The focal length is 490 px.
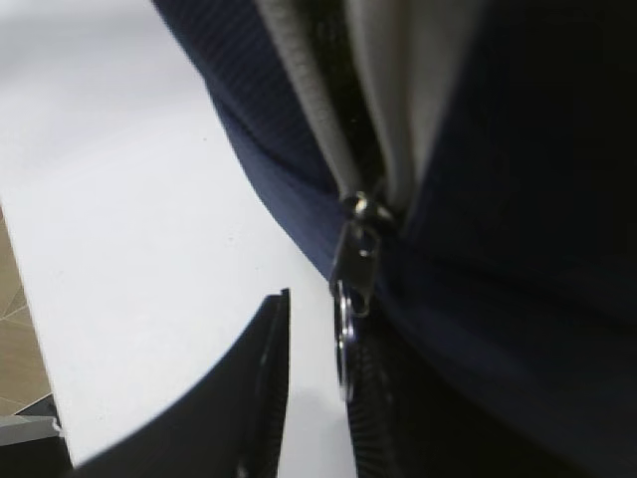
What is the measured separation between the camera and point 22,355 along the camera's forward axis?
822 mm

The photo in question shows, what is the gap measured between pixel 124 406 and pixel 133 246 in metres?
0.061

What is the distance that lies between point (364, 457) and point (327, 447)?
0.224ft

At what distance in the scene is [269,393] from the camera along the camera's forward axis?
77 millimetres

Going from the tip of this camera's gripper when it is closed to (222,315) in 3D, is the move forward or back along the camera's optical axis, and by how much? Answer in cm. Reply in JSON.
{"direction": "forward", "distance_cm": 5.5}

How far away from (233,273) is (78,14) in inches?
7.65

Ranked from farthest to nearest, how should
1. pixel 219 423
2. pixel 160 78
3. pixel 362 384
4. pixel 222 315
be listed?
1. pixel 160 78
2. pixel 222 315
3. pixel 362 384
4. pixel 219 423

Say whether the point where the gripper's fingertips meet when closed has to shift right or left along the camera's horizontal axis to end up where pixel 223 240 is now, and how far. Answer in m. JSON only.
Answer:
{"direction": "left", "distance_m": 0.037}

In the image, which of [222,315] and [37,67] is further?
[37,67]

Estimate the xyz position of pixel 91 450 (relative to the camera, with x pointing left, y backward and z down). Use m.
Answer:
(0.074, -0.159, 0.074)

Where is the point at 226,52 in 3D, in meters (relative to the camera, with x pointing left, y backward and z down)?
(0.013, -0.066, -0.022)

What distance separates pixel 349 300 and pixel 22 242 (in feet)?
0.541

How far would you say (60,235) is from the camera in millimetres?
202

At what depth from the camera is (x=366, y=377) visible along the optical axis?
85mm

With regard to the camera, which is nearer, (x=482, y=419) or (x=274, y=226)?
(x=482, y=419)

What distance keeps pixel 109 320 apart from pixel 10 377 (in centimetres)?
79.6

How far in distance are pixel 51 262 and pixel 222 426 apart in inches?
6.33

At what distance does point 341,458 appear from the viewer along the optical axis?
149 mm

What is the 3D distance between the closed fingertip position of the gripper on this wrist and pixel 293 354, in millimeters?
50

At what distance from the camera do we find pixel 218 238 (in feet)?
0.633

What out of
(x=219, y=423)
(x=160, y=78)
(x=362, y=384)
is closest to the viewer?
(x=219, y=423)

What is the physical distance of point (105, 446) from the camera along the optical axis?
159 mm

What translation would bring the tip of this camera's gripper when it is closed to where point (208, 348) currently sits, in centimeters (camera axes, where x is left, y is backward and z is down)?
(3.8, -5.0, 1.9)

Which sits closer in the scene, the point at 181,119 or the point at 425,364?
the point at 425,364

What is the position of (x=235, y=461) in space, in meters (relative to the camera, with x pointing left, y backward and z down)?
(0.010, -0.058, 0.028)

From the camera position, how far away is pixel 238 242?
191 mm

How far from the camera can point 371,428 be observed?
0.079 metres
